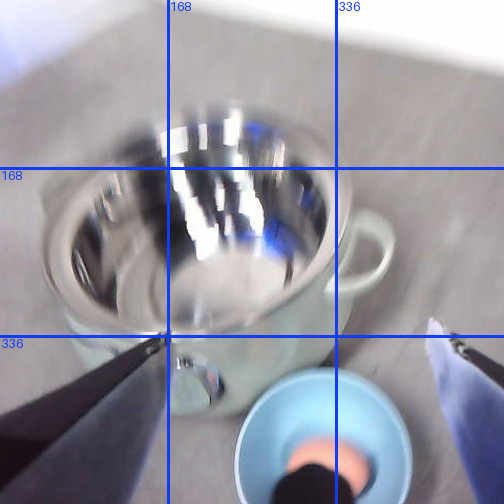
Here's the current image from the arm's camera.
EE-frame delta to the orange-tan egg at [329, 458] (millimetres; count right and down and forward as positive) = 17, 188, 147
